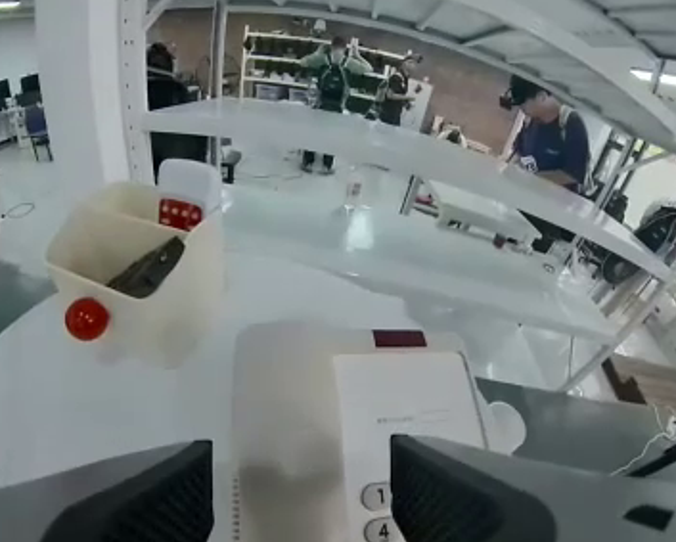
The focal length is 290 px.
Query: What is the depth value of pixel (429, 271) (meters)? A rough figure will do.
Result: 1.06 m
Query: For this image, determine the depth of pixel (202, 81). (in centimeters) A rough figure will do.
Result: 498 cm
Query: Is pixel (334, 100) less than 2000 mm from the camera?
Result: No
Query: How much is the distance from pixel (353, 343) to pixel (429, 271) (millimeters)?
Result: 943 mm
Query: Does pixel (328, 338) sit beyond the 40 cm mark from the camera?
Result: No
